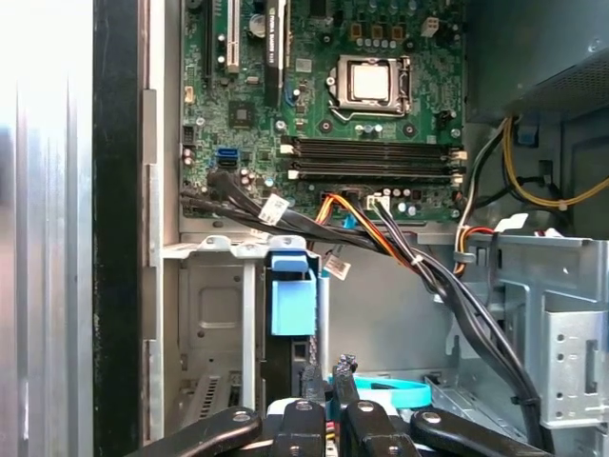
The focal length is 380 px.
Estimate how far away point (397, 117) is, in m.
0.330
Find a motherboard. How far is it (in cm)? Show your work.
Position in the image: (316, 99)
Edge pixels: (183, 111), (461, 111)
Size in pixels = 461 - 183 = 278 px
Real size ≈ 24.3 cm
Depth = focal length · real size / size in pixels = 380 · 24.3 / 278 = 33.2 cm
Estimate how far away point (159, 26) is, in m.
0.161
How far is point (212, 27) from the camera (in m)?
0.301
